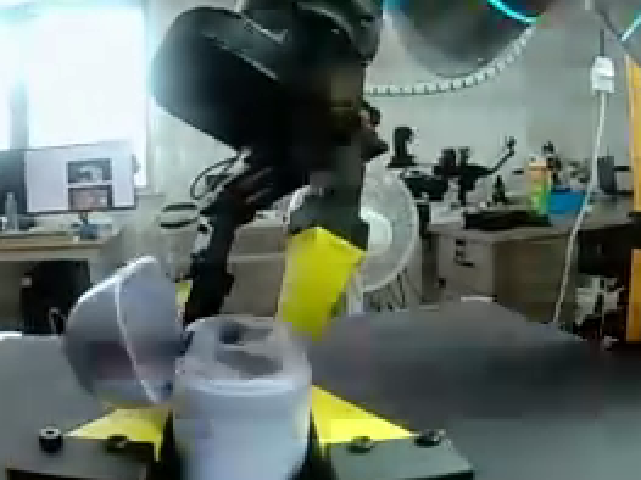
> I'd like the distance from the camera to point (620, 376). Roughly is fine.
0.4 m
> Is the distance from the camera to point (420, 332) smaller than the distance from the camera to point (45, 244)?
yes
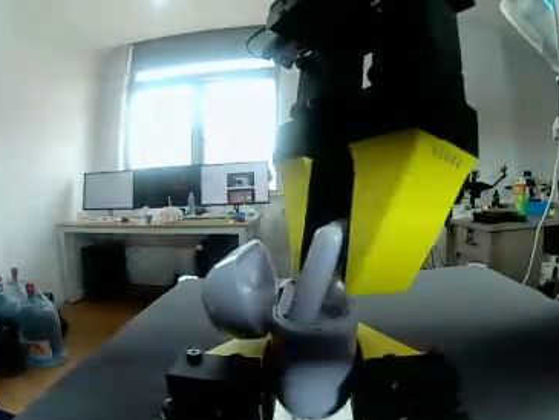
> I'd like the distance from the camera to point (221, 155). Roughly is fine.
3.1 m
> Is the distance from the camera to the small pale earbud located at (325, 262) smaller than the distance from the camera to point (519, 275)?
yes
